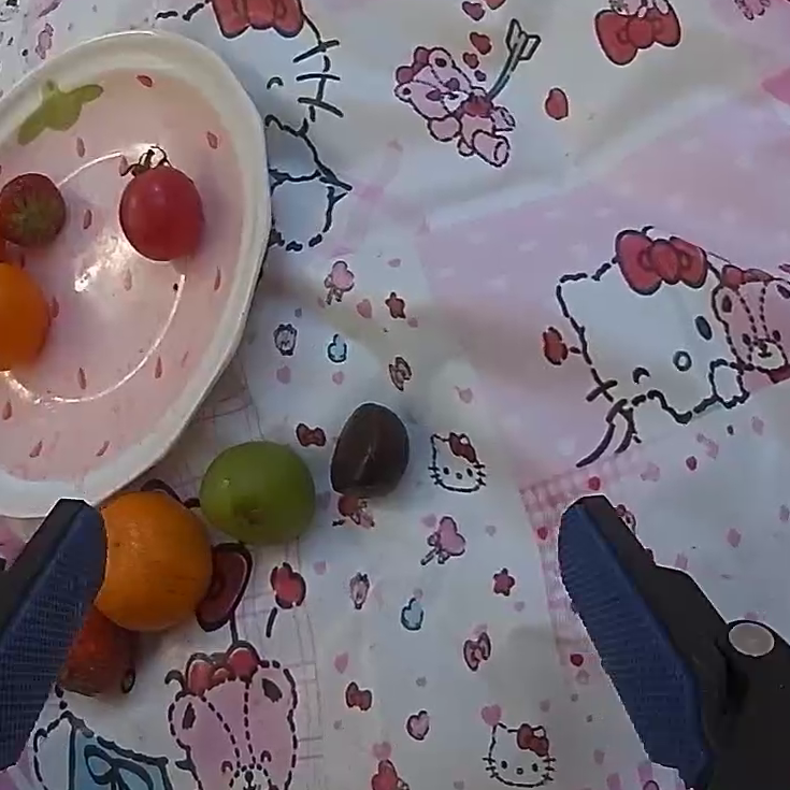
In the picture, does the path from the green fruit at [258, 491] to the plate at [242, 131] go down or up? Up.
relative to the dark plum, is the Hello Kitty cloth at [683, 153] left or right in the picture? Right.
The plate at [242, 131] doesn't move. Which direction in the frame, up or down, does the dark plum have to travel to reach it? Up.
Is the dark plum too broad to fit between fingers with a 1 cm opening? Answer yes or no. Yes.
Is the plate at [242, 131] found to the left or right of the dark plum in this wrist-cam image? Left.
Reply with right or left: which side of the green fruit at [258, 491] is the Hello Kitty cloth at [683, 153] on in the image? Right.
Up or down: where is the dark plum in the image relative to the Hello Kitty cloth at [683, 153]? Down.
